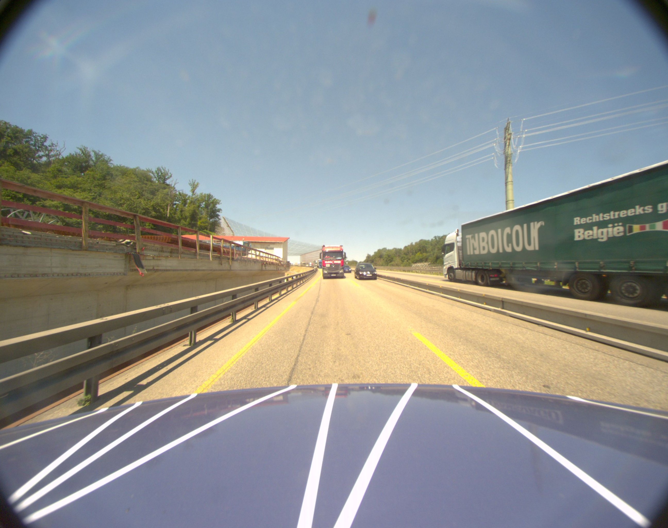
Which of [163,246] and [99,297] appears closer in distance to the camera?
[99,297]

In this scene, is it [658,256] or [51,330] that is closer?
[658,256]

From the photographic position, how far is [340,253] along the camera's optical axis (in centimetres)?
2874

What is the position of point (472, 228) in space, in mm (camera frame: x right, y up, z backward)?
(8746, 2423, -14923)

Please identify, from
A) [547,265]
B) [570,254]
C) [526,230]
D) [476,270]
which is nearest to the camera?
[570,254]

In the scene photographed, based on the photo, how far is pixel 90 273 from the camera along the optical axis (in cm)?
778

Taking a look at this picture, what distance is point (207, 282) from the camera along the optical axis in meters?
17.6

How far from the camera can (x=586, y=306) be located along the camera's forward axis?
806 cm

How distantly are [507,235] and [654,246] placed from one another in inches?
219

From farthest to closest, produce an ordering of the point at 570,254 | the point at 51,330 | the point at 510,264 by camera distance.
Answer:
the point at 510,264 → the point at 570,254 → the point at 51,330

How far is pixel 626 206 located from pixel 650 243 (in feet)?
4.14

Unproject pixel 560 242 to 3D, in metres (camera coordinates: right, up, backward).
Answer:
(8.83, 0.95, -9.17)

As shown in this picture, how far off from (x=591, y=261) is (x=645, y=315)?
6.96 ft

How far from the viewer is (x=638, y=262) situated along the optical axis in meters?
6.83

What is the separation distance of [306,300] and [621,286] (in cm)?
1115

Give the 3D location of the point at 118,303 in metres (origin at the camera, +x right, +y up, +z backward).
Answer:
(-9.36, -1.59, -10.11)

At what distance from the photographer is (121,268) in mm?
8939

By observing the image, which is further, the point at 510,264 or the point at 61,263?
the point at 510,264

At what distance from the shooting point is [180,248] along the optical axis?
12.3m

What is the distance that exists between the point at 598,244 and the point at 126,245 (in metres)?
17.2

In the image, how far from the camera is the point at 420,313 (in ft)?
25.5

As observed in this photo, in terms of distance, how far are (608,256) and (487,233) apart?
244 inches

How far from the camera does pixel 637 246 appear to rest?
685cm
